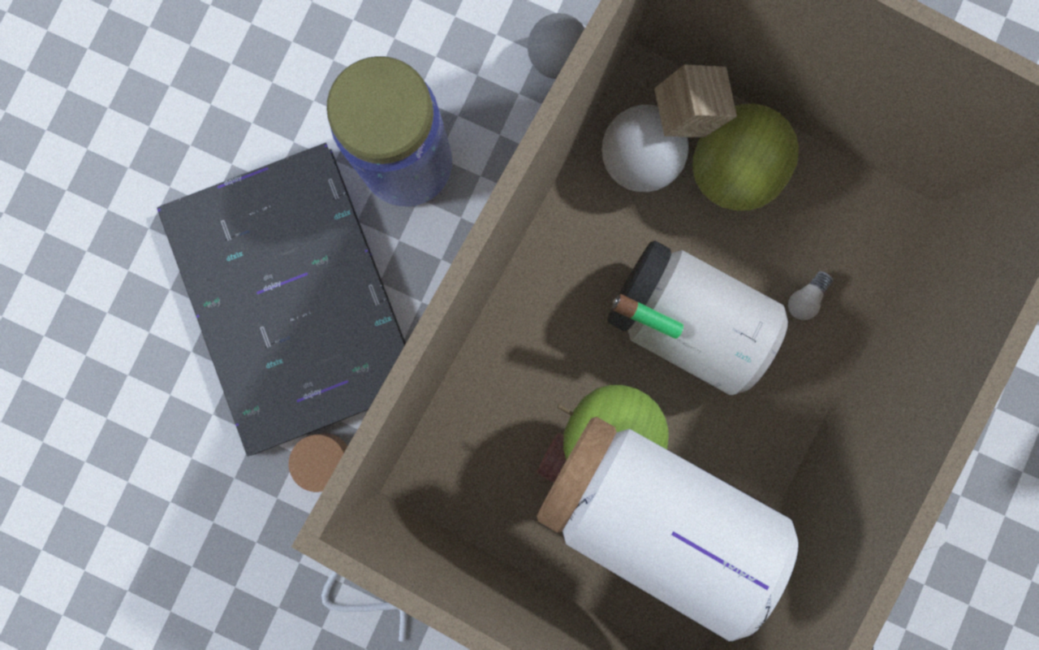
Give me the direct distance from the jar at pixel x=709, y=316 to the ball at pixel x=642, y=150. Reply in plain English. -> Estimated: 113 mm.
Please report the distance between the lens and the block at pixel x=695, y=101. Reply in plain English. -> Around 472 mm.
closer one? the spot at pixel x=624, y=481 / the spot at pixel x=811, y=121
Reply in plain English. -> the spot at pixel x=624, y=481
